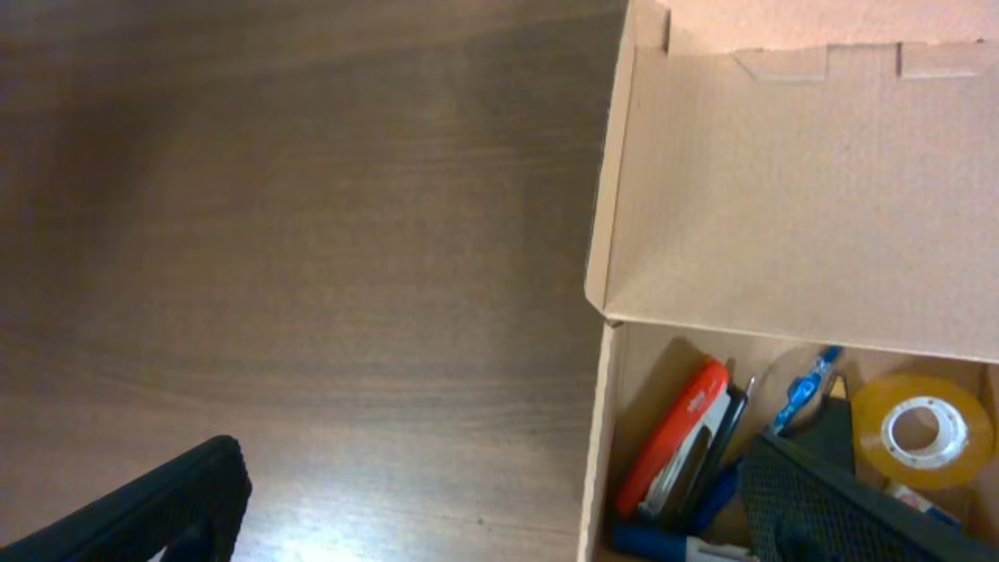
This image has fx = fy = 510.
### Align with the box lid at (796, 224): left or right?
Right.

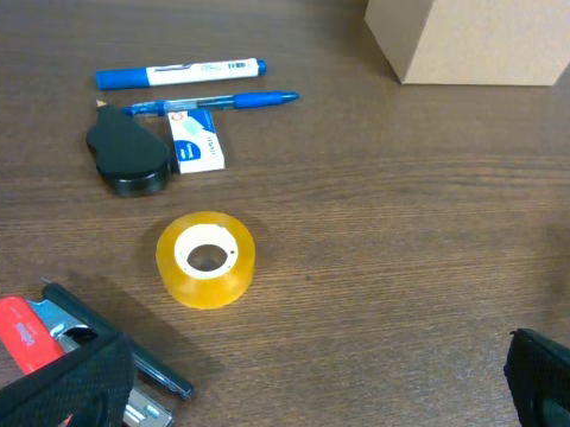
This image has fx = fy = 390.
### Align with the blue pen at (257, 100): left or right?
Left.

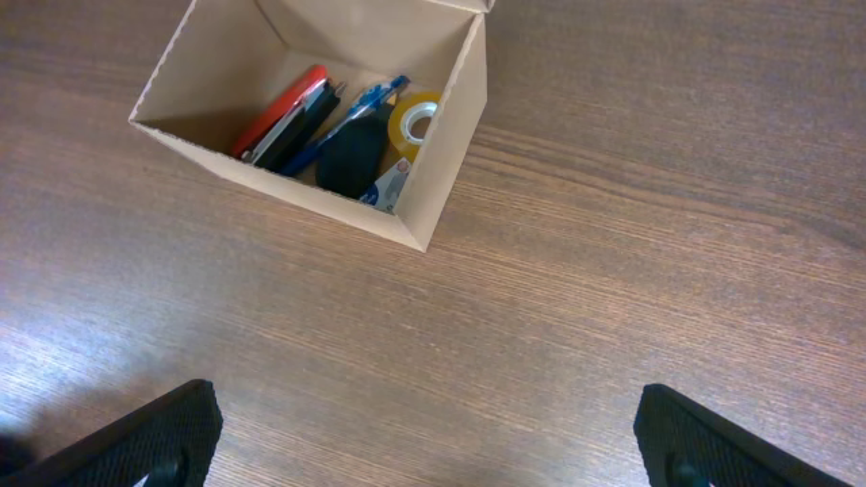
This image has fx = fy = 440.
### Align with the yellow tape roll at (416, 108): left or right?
Left.

